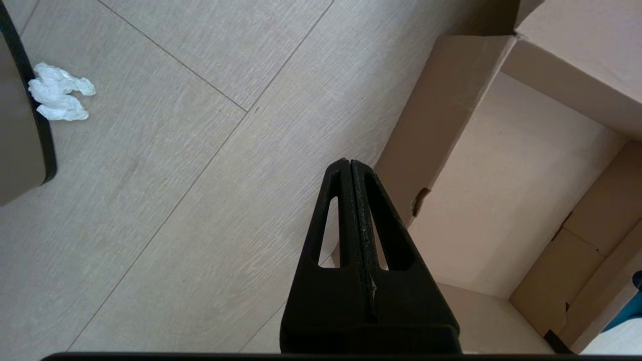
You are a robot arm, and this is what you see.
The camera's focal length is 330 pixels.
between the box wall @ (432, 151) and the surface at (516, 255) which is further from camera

the surface at (516, 255)

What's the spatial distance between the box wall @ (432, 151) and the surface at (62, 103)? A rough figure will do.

~0.38 meters

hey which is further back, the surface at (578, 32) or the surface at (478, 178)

the surface at (478, 178)

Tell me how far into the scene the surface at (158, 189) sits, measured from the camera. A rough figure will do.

~0.40 meters

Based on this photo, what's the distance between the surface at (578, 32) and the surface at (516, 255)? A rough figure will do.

~0.36 meters

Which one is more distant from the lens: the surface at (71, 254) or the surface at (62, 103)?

the surface at (71, 254)

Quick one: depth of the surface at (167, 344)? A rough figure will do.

~0.50 meters

